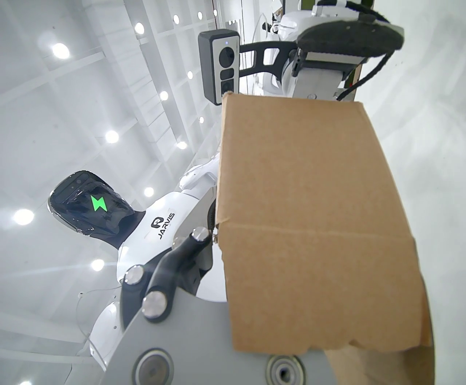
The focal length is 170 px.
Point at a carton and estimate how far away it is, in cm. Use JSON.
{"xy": [309, 219], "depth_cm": 6.2}
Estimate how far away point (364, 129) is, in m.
0.085
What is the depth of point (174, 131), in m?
5.499
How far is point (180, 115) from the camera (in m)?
5.254
